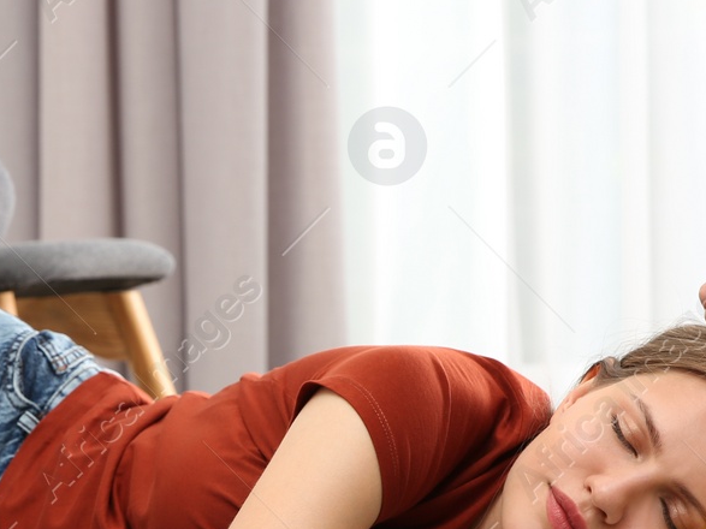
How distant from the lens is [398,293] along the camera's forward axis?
8.05 feet

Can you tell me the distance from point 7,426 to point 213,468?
0.19 m

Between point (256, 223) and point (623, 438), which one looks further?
point (256, 223)

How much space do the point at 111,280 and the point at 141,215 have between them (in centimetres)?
92

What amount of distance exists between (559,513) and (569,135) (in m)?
1.54

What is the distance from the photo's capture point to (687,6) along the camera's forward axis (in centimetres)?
228

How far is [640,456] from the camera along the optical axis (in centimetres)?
86

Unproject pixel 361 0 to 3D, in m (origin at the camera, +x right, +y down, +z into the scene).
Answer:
(0.01, -0.41, 2.54)

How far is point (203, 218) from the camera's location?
99.5 inches

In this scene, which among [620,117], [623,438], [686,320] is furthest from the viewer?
[620,117]

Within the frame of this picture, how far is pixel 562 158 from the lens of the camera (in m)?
2.35

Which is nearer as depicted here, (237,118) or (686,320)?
(686,320)

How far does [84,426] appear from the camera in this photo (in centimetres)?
102

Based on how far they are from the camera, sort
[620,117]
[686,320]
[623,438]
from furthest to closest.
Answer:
[620,117], [686,320], [623,438]

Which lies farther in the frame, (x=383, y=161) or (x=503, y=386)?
(x=383, y=161)

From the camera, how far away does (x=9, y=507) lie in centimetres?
100

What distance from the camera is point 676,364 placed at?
89 centimetres

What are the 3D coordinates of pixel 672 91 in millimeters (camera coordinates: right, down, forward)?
(436, -235, 2275)

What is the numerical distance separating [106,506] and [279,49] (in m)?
1.64

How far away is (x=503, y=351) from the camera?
7.77 feet

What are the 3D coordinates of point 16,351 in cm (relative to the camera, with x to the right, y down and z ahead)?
(-23, 6, 106)

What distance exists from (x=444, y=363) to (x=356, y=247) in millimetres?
1615

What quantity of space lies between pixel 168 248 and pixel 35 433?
1.61 meters
